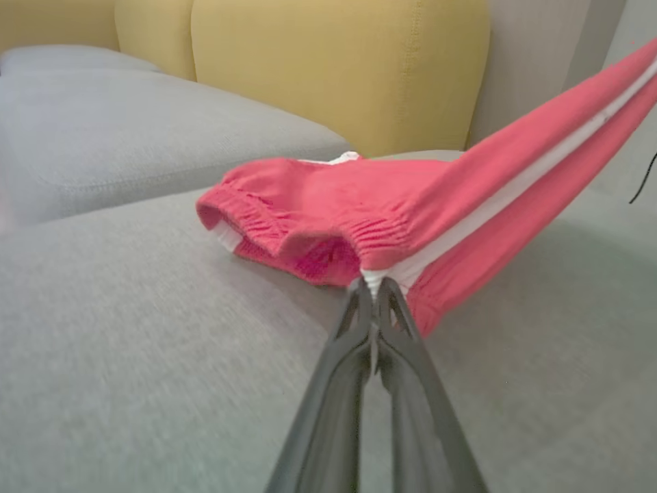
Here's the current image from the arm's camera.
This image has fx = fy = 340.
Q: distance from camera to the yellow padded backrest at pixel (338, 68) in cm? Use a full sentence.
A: The z-distance from the camera to the yellow padded backrest at pixel (338, 68) is 78.7 cm.
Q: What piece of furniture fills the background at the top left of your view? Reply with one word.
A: Sofa
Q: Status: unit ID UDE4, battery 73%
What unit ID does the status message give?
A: The unit ID is UDE4.
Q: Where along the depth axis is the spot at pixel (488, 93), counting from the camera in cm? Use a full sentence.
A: The camera is separated from the spot at pixel (488, 93) by 82.9 cm.
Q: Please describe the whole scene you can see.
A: A red or pinkish garment with white stripes and gathered, elastic-looking edges lies on a grey upholstered surface, with one part stretched up toward the right edge. The dark jaws of a gripper reach in from the bottom and hold its edge. Behind it are grey cushions, yellow padded backrests and a pale wall.
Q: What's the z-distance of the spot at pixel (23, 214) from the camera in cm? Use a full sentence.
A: Judging by eye, the spot at pixel (23, 214) is 50.0 cm from the camera.
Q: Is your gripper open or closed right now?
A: Closed, pinching fabric
